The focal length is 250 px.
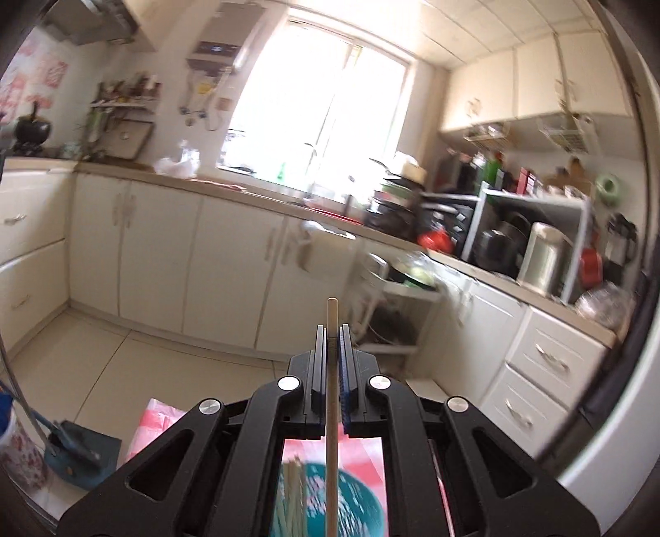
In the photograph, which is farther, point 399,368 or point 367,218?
point 367,218

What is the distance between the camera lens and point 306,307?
1180 millimetres

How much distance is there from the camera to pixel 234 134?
1363 millimetres

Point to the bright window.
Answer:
(318,103)

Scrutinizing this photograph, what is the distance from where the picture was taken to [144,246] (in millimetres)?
897

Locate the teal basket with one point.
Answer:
(359, 508)

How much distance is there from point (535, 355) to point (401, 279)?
0.633 meters

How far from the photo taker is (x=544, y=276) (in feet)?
2.517

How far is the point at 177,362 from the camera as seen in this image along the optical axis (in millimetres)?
961

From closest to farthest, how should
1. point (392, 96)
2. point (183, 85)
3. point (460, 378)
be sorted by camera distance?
point (460, 378) < point (183, 85) < point (392, 96)

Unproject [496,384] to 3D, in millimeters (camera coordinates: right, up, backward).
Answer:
(614, -422, -708)

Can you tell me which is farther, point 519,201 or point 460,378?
point 519,201

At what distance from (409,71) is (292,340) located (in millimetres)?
2153

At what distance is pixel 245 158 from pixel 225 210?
689mm

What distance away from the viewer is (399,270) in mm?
1068

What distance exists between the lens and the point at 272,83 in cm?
134.1

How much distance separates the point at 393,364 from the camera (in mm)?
1190

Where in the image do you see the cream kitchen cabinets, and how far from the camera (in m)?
(194,256), 0.978 m

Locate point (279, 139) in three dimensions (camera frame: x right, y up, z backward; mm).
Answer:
(-321, 839, -1482)

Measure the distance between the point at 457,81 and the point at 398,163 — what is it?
957mm
